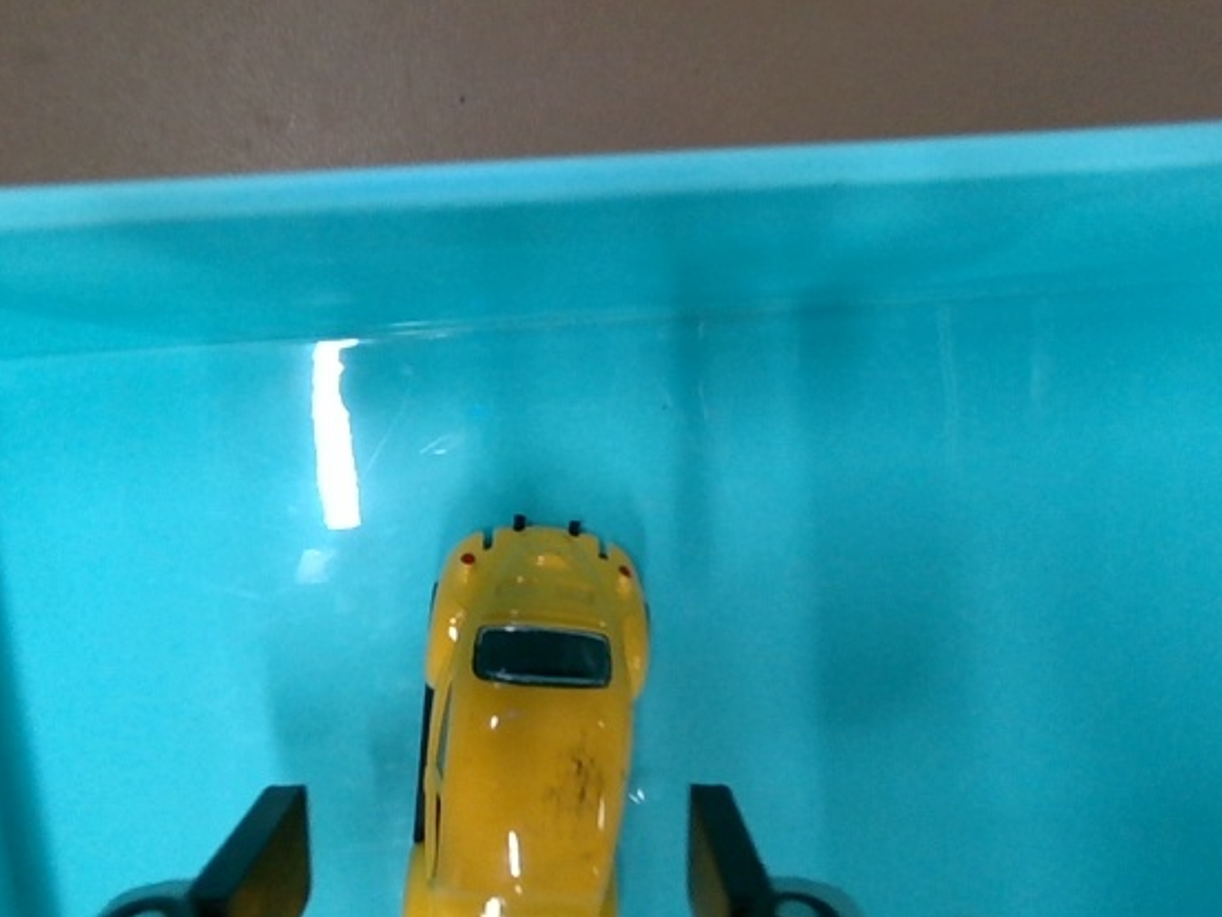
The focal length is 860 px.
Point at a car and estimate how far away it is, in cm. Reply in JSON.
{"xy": [521, 763], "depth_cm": 15.2}
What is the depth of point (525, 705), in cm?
15.2
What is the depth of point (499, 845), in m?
0.153
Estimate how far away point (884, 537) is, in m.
0.191
